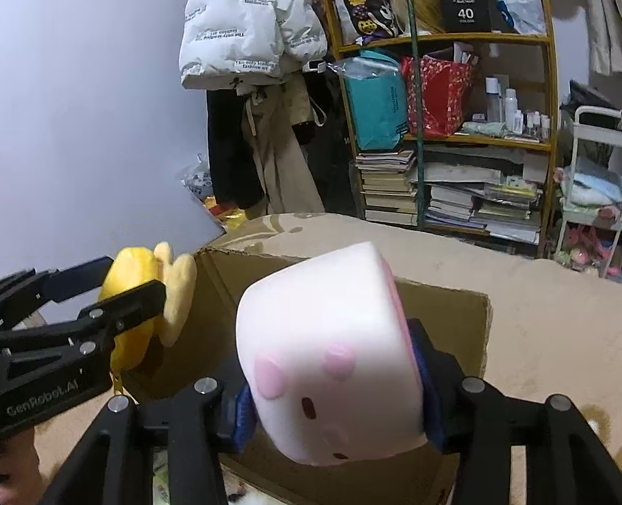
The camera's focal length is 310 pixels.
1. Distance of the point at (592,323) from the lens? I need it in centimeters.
21.9
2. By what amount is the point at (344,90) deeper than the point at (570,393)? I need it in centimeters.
75.1
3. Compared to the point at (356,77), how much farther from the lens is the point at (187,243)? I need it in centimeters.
45.9
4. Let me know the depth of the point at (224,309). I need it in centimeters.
31.0
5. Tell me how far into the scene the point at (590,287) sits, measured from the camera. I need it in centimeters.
26.0
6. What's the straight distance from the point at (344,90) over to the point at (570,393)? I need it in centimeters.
101.1
